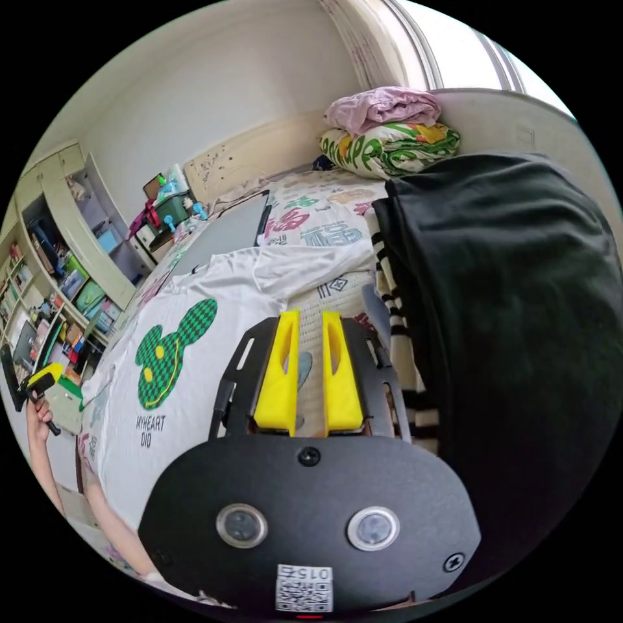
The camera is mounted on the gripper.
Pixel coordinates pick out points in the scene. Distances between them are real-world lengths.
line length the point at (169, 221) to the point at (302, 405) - 4173 mm
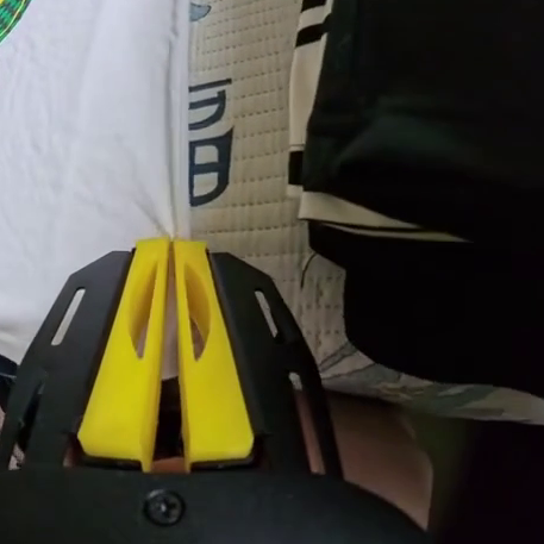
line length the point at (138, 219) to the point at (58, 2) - 501 mm
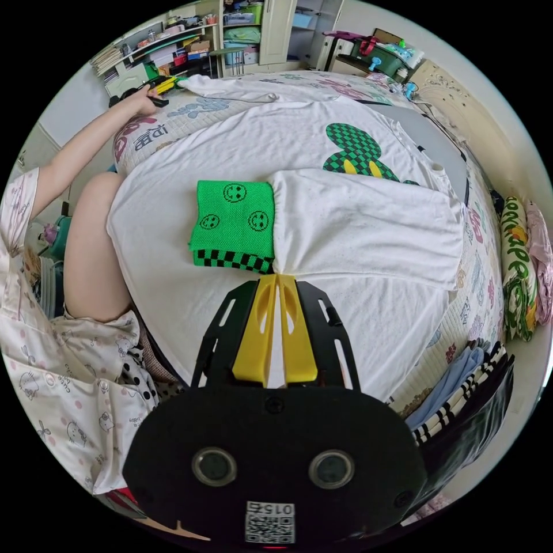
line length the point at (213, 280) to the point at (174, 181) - 319 mm
